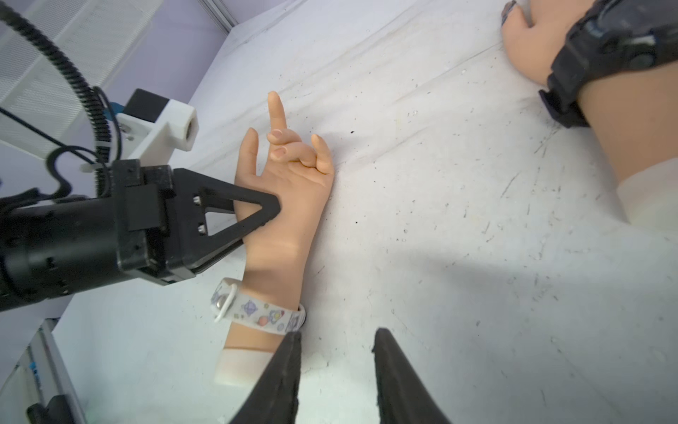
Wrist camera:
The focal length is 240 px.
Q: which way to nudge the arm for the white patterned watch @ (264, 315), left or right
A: left
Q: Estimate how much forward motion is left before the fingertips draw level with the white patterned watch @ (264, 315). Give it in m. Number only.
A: 0.049
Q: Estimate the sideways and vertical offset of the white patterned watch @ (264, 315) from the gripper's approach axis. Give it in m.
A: 0.048 to the left, 0.043 down
